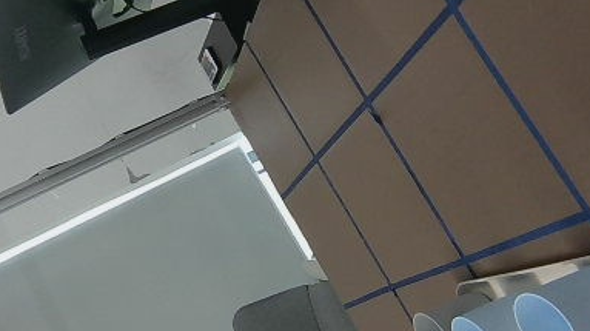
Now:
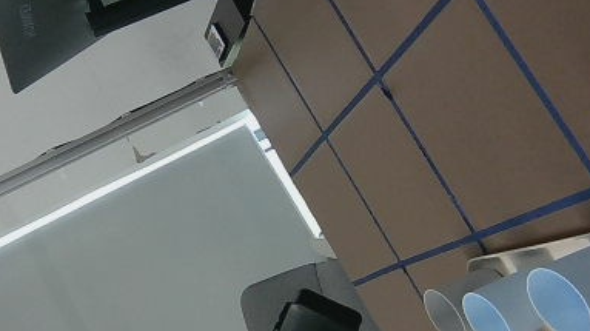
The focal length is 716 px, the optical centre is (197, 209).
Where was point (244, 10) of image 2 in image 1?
[237, 34]
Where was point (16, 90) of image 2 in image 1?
[10, 111]
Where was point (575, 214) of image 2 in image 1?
[561, 240]
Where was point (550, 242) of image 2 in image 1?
[538, 267]
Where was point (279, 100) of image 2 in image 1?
[271, 124]
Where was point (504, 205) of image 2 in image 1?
[492, 230]
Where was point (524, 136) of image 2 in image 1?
[511, 162]
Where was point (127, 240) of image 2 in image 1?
[119, 261]
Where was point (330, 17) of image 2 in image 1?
[321, 43]
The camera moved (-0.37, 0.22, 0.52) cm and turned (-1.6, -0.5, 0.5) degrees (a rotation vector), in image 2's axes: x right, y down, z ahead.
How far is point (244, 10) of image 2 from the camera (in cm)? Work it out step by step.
Same point in image 1: (237, 34)
Lens distortion: small
Corrected for the turn = (237, 34) rotated by (1.6, 0.5, -0.5) degrees = (242, 12)
Shift in x = 242 - 244 = -2 px, too small to triangulate
Estimated depth ≈ 123.3 cm
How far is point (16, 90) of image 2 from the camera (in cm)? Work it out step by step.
Same point in image 1: (10, 111)
Lens distortion: small
Corrected for the turn = (10, 111) rotated by (1.6, 0.5, -0.5) degrees = (15, 92)
Shift in y = 92 - 90 = 2 px, too small to triangulate
Estimated depth ≈ 132.2 cm
